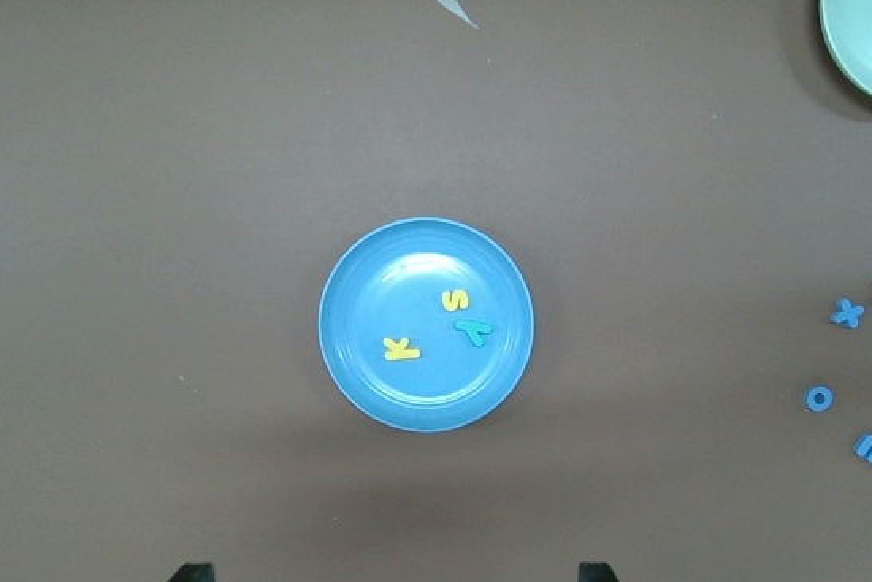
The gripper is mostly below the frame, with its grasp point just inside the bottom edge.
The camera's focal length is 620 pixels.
Along the approach direction, how far is the blue plate at (427, 321) past the fingertips? Roughly is fine.
=> 42 cm
Going by the picture from the wrist, should the gripper shift up or shift down to point at the blue plate at (427, 321)?
=> up
